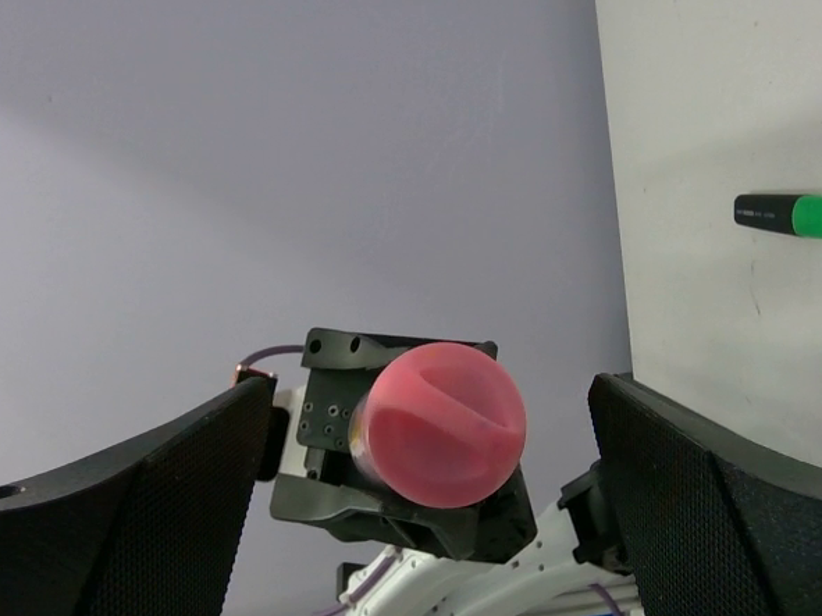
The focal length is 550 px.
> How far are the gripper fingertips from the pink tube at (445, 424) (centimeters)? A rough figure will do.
~2cm
